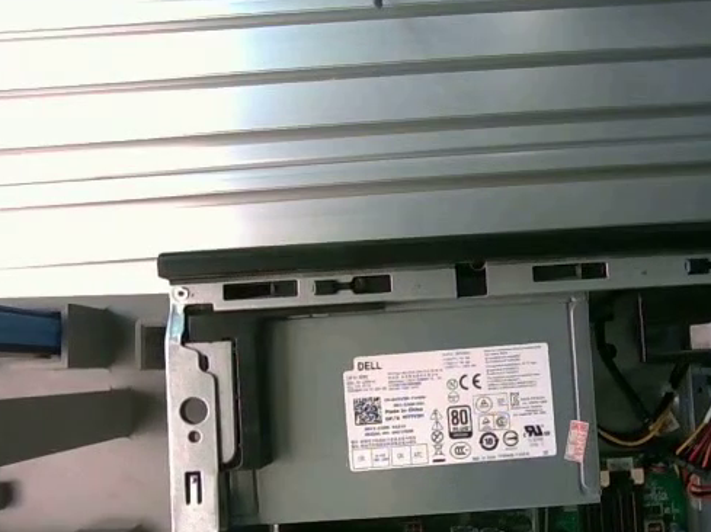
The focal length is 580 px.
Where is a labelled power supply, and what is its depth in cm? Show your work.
Pixel: (422, 413)
Edge pixels: (267, 419), (586, 398)
Span in the image = √((586 - 267)² + (419 - 398)²) = 320 px
Real span ≈ 12.0 cm
Depth = focal length · real span / span in the image = 580 · 12.0 / 320 = 21.8 cm
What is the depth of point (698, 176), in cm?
38.3
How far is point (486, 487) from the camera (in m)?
0.215
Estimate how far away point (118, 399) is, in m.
0.352
